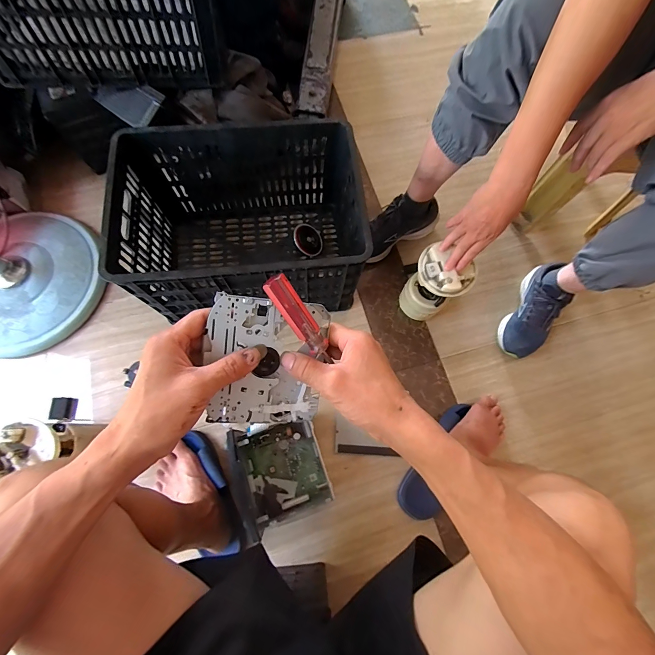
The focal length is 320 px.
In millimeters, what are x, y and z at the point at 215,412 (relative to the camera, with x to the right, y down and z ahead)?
(-108, 82, 309)

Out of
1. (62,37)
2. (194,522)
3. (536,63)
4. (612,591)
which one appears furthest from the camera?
(62,37)

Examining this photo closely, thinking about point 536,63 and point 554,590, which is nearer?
point 554,590

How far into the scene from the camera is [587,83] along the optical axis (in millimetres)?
401

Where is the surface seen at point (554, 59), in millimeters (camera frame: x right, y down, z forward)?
(281, -332, 397)

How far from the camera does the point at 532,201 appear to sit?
0.84 metres

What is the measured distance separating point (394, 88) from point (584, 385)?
1.07m

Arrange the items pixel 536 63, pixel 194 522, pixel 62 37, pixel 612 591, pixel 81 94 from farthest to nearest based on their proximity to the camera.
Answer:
pixel 81 94 > pixel 62 37 > pixel 194 522 > pixel 536 63 > pixel 612 591

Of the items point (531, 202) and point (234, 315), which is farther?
point (531, 202)

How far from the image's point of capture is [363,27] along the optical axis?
3.675 ft

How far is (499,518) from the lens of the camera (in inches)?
9.78

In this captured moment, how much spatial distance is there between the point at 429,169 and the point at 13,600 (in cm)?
81.4

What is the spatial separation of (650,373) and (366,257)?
2.684 ft

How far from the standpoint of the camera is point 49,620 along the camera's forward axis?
0.925ft

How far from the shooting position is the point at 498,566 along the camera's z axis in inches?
9.87

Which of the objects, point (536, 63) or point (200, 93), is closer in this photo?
point (536, 63)

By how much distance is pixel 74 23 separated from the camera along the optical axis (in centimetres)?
59.9

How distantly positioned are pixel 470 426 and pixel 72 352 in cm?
96.6

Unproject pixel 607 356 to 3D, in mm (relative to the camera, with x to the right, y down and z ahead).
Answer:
(726, 76, 829)

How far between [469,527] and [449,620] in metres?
0.17

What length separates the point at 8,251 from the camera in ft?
2.62

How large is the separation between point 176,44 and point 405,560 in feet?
3.47

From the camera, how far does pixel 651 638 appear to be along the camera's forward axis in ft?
0.71
